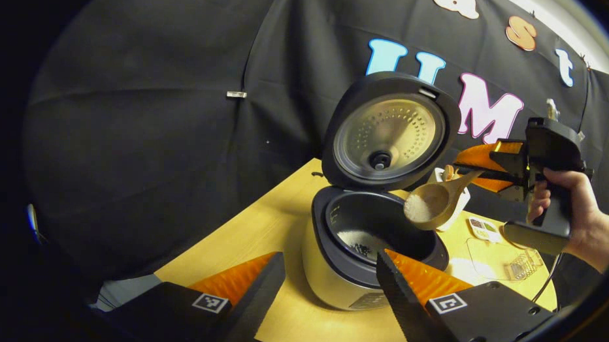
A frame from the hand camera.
**Question:** Which is the closer of the two, the spot at (x=170, y=101) or the spot at (x=395, y=266)? Use a full sentence.
**Answer:** Comparing how far the spot at (x=170, y=101) and the spot at (x=395, y=266) are from the camera, the nearer is the spot at (x=395, y=266).

**Question:** I'd like to know the distance between the spot at (x=163, y=162) and the spot at (x=296, y=313). Use a full sentence.
**Answer:** The Euclidean distance from the spot at (x=163, y=162) to the spot at (x=296, y=313) measures 68.2cm.

**Question:** Tell me how far it is between the spot at (x=395, y=266) and the spot at (x=421, y=282). Use a full sentence.
**Answer:** The direct distance between the spot at (x=395, y=266) and the spot at (x=421, y=282) works out to 2.6cm.

**Question:** In terms of depth, which comes first from the camera: the spot at (x=163, y=162) or the spot at (x=421, y=282)? Use a full sentence.
**Answer:** Comparing how far the spot at (x=163, y=162) and the spot at (x=421, y=282) are from the camera, the nearer is the spot at (x=421, y=282).

